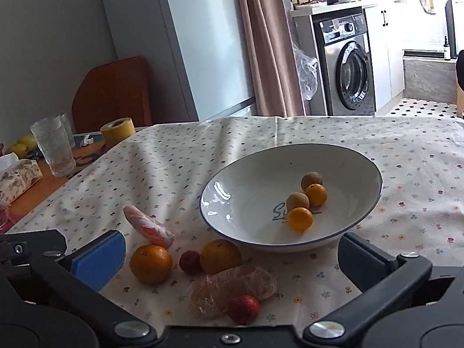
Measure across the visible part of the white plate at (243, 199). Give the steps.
Actual size ≈ 19.5 cm
Edge pixels: (200, 204), (380, 192)
Apparent size = √((380 − 200)² + (204 − 192)²) = 180 px
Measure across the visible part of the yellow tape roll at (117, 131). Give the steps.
Actual size ≈ 7.7 cm
Edge pixels: (103, 138), (132, 122)
Apparent size = √((132 − 103)² + (138 − 122)²) = 33 px
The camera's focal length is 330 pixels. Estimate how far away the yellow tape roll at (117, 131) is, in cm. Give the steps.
Depth = focal length × actual size / apparent size = 330 × 7.7 / 33 = 77.0 cm
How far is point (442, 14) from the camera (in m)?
2.12
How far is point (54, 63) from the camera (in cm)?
131.5
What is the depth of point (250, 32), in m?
1.33
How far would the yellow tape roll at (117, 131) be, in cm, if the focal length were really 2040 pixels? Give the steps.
Depth = focal length × actual size / apparent size = 2040 × 7.7 / 33 = 476.0 cm
